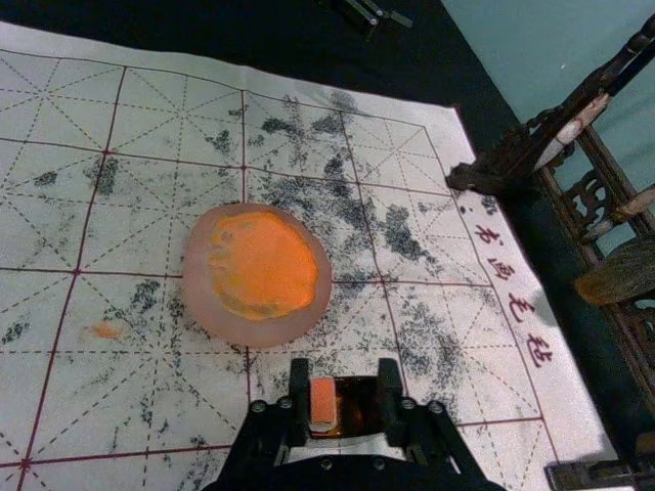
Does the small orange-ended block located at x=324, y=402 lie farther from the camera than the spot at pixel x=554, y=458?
No.

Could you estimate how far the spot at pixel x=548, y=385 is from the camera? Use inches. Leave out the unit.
11.3

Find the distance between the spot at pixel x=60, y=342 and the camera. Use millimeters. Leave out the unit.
209

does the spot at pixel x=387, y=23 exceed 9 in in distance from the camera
Yes.

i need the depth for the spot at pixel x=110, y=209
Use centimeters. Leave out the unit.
26.1

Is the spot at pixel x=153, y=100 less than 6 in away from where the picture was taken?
No.

